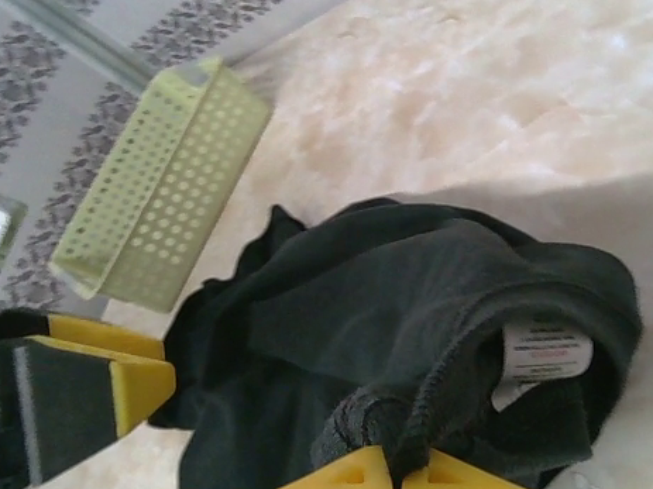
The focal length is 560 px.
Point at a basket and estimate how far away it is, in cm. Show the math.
Position in the image: (134, 237)
Edge pixels: (105, 295), (225, 68)
Apparent span = sqrt((225 - 105)^2 + (295 - 68)^2) = 257 px
Physical span ≈ 26.9 cm
Distance from the camera = focal length * physical span / apparent span = 560 * 26.9 / 257 = 58.6 cm
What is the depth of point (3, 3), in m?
0.736
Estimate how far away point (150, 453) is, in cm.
51.3
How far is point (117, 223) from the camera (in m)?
0.738
